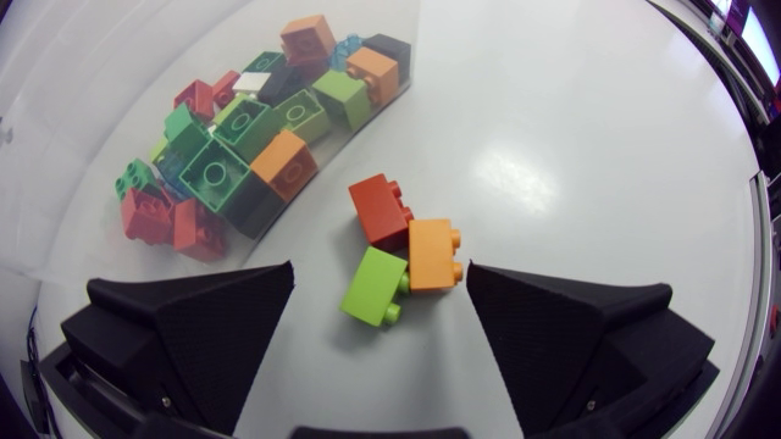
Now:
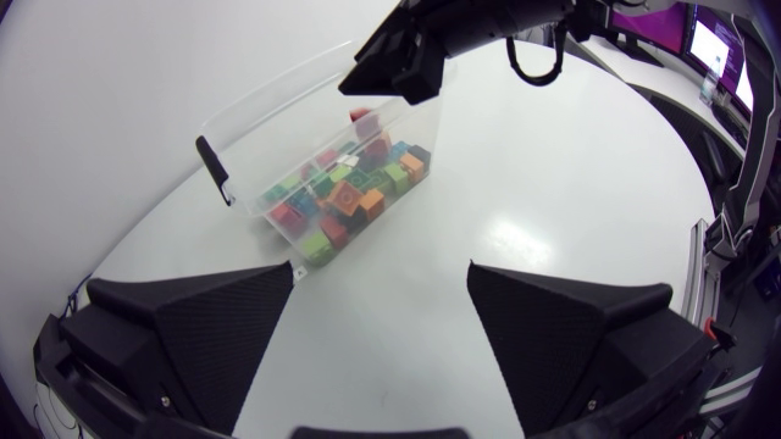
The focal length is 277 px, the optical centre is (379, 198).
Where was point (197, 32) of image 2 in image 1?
out of view
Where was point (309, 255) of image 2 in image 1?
hidden
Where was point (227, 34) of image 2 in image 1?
out of view
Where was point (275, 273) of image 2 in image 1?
on the gripper
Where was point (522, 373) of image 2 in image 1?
on the gripper
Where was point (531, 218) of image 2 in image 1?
[606, 162]
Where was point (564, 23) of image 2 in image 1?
out of view
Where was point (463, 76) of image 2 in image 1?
out of view
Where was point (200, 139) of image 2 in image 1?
out of view
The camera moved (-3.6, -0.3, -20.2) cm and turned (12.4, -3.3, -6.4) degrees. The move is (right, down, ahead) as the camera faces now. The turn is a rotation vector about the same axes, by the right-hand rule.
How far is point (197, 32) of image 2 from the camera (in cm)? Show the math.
In image 1: out of view, so can't triangulate
Depth by eye ≈ 37.3 cm
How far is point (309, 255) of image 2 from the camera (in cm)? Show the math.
In image 1: hidden, so can't triangulate
Depth by eye ≈ 30.2 cm
